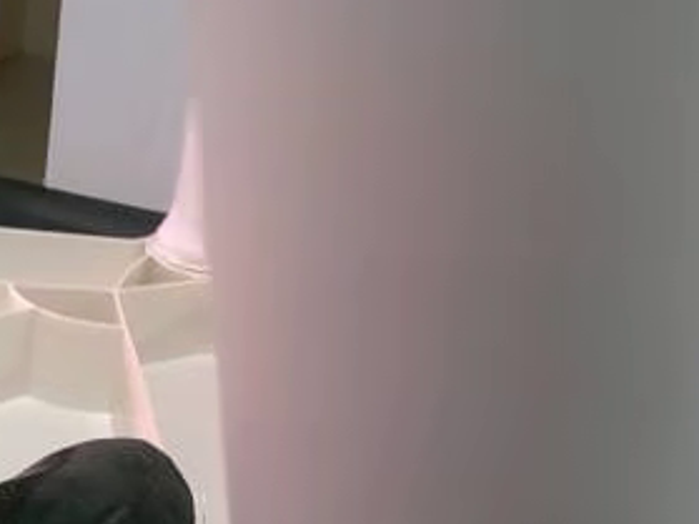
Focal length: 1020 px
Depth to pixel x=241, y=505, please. Roughly 71 millimeters.
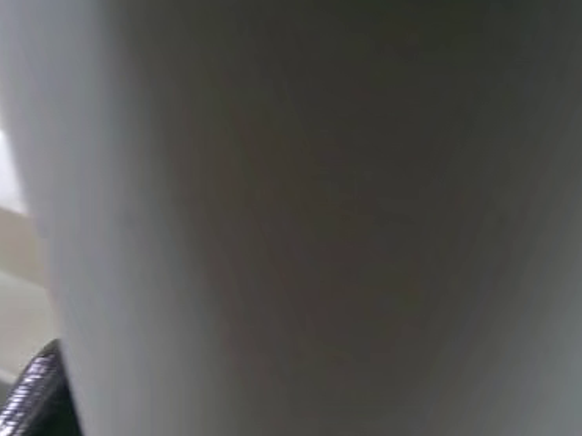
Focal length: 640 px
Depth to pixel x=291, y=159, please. Roughly 48 millimeters.
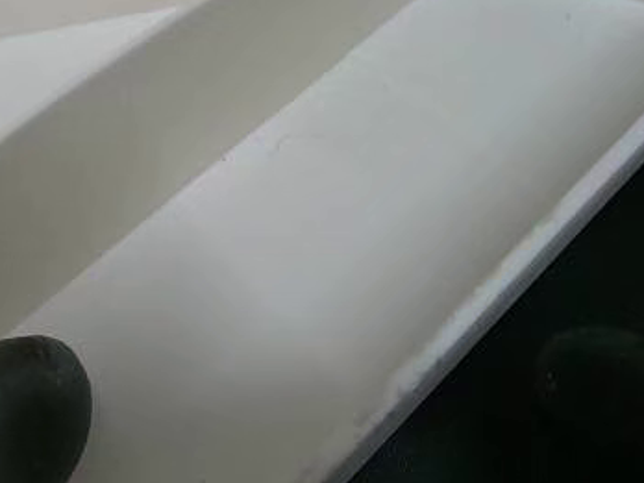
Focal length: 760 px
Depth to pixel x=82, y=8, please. Roughly 205 millimeters.
